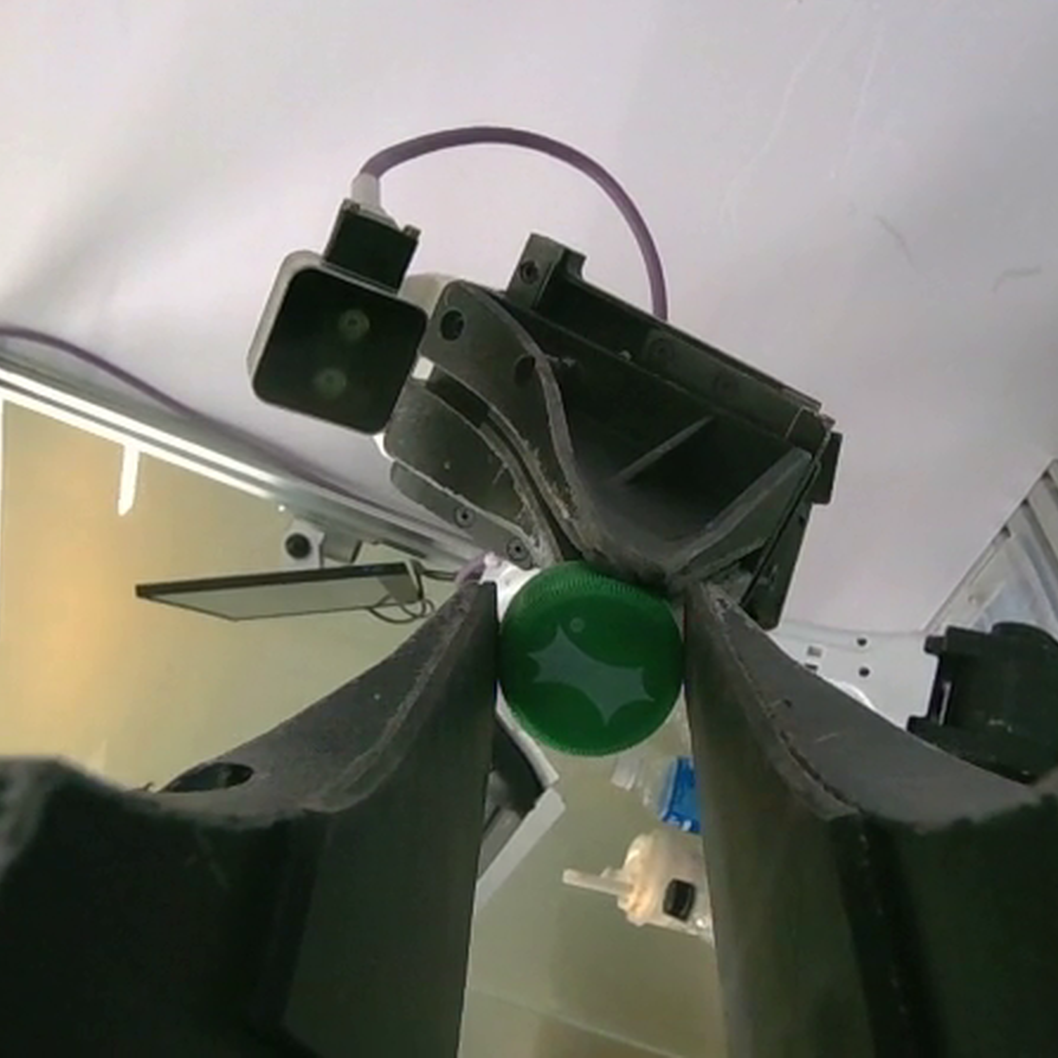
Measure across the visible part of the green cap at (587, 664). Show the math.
Physical span ≈ 2.7 cm
Edge pixels: (552, 747), (622, 583)
Apparent span = sqrt((622 - 552)^2 + (747 - 583)^2) = 178 px
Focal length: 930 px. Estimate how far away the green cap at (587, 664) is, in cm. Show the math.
Depth = focal length * physical span / apparent span = 930 * 2.7 / 178 = 14.1 cm
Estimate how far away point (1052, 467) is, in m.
0.765
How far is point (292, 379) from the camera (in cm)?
26.4
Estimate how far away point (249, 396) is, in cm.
82.7
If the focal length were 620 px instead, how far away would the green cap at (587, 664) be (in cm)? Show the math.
Depth = focal length * physical span / apparent span = 620 * 2.7 / 178 = 9.4 cm
